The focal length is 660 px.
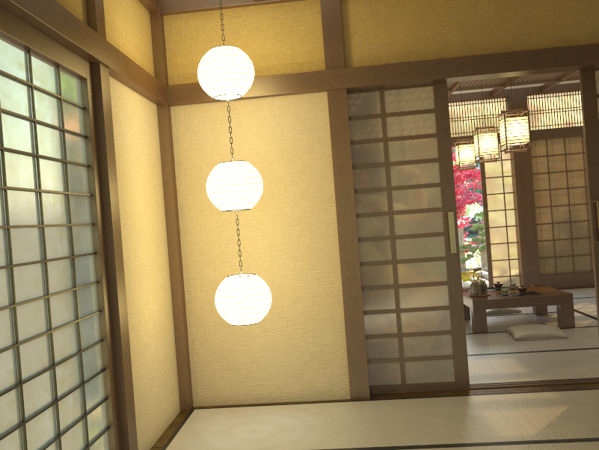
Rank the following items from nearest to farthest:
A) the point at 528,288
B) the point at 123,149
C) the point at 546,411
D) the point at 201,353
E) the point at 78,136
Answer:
the point at 78,136, the point at 123,149, the point at 546,411, the point at 201,353, the point at 528,288

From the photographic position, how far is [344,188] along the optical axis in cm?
476

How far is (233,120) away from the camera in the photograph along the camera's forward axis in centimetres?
485

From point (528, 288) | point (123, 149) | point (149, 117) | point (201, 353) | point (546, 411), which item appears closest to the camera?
point (123, 149)

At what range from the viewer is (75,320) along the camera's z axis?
3059 mm

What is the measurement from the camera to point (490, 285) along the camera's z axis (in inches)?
400

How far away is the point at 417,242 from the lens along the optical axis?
4915mm

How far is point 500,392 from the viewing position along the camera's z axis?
4.74m

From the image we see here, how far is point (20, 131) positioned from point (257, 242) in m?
2.40

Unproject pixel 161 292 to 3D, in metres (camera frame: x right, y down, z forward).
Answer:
(-0.95, 0.46, 4.52)

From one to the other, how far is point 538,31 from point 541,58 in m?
0.22

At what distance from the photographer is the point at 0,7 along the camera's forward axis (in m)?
2.49

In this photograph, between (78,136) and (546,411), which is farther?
(546,411)

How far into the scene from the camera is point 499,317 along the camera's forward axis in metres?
7.80

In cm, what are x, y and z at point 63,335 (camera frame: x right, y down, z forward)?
(-105, 49, 293)

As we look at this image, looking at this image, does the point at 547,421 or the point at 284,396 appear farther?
the point at 284,396

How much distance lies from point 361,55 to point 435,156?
0.91 metres

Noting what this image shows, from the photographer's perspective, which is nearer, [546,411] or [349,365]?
[546,411]

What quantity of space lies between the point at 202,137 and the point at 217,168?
859 millimetres

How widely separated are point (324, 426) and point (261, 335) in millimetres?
913

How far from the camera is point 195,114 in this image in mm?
4862

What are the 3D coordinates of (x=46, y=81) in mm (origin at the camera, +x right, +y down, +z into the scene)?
(-1140, -645, 2945)

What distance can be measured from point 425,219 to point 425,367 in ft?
3.57
